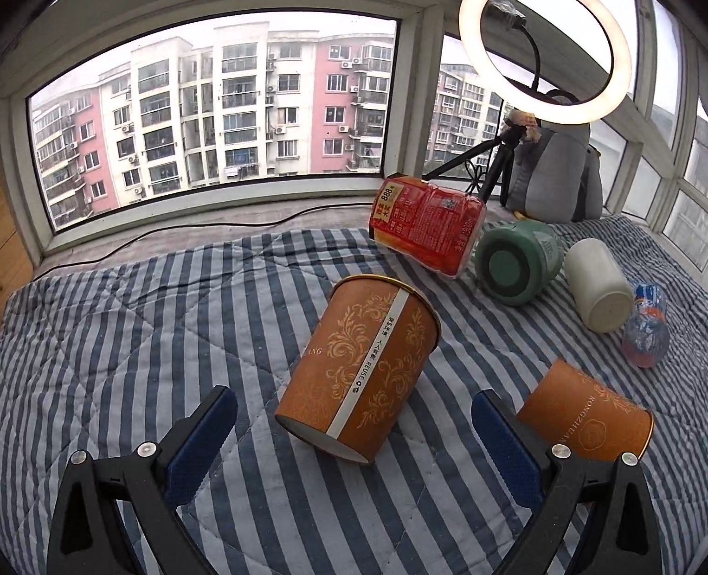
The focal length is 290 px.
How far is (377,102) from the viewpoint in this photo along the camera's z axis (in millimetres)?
398

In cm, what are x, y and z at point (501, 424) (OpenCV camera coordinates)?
(4.9, 4.5, 7.8)

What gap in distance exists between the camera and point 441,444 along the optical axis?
0.490 ft

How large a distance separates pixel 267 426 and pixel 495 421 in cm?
12.8

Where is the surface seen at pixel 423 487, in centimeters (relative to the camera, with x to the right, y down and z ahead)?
(3.9, 11.2, 12.8)

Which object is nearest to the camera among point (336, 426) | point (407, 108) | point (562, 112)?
point (336, 426)

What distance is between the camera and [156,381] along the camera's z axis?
6.33 inches

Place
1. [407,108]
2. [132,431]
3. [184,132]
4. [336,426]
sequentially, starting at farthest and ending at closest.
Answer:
1. [407,108]
2. [184,132]
3. [132,431]
4. [336,426]

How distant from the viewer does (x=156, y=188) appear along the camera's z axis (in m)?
0.37

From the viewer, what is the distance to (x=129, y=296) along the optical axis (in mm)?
218

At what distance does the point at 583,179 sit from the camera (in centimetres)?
47.3

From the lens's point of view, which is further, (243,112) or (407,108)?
(407,108)

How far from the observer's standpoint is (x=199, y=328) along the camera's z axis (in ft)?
0.66

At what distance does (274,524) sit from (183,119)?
0.49m

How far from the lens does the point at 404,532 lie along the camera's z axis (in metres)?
0.11

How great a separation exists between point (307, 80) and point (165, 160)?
254 millimetres

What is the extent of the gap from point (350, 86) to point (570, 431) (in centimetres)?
49.2

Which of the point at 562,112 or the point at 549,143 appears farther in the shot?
the point at 549,143

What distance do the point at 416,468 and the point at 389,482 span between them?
0.02 metres

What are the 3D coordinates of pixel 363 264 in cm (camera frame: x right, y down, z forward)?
(0.9, -2.3, 28.4)

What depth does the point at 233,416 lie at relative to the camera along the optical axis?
0.324ft

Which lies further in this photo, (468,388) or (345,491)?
(468,388)

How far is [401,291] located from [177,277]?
0.713 ft
